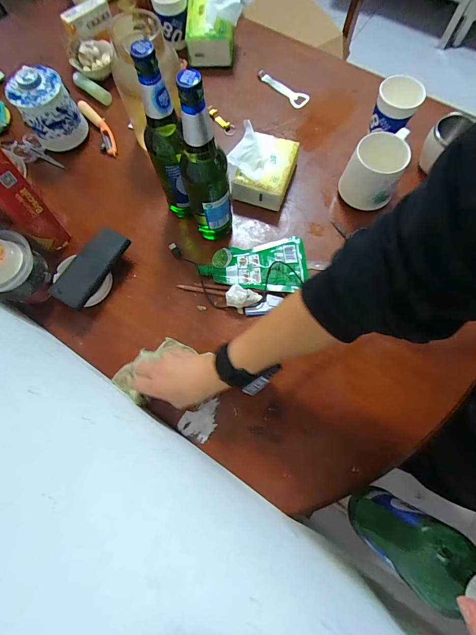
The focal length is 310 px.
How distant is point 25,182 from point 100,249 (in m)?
0.134

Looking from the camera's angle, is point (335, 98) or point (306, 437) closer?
point (306, 437)

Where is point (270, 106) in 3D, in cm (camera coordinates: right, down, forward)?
(7.0, -45.6, 66.2)

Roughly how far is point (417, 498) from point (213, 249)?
1134mm

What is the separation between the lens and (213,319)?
527 millimetres

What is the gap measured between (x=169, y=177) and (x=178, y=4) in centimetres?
42.6

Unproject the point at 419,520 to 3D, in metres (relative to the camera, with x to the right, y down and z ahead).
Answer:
(0.190, 0.212, 0.321)

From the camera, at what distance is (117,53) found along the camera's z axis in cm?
47.5

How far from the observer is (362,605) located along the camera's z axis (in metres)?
0.316

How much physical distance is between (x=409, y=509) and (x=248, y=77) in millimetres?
826

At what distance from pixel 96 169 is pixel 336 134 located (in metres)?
0.501

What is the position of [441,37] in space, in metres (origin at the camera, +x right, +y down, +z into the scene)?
(1.049, -1.439, 1.580)

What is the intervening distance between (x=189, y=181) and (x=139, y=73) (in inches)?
5.18

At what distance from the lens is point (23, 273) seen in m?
0.474

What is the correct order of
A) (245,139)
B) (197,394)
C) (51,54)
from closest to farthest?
1. (197,394)
2. (245,139)
3. (51,54)

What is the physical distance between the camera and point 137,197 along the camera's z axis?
0.607 meters

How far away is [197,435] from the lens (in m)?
0.474

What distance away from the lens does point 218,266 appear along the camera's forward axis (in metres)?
0.549

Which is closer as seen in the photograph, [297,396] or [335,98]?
[297,396]

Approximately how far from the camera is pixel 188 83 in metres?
0.324

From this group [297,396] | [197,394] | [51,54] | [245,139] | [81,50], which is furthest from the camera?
[51,54]

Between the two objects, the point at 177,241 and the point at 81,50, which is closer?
the point at 177,241

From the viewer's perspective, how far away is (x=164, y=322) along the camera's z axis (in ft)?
1.743
